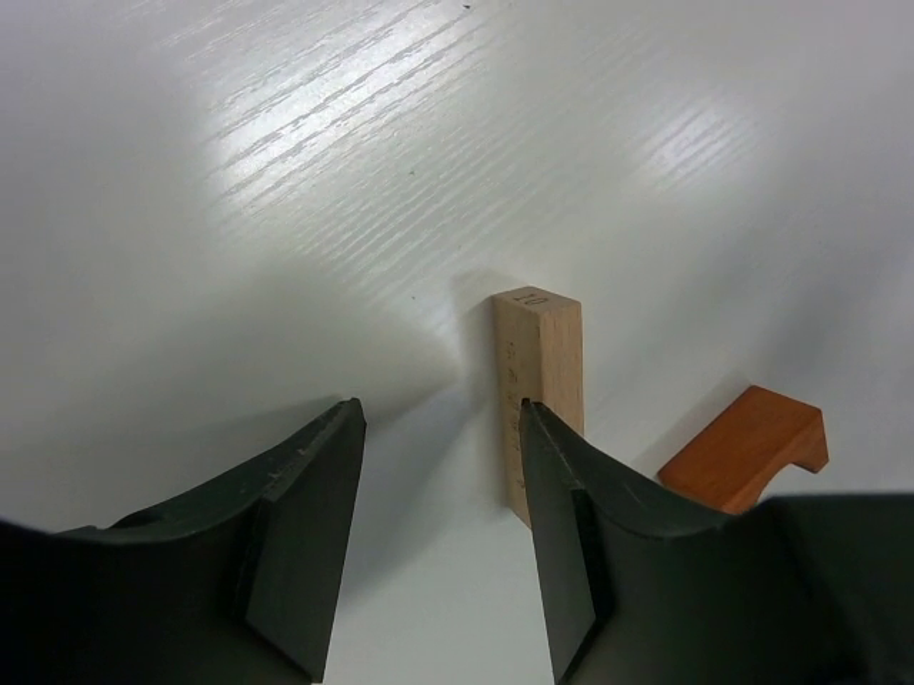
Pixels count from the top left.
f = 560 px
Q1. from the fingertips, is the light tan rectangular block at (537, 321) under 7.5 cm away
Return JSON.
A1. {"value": true}

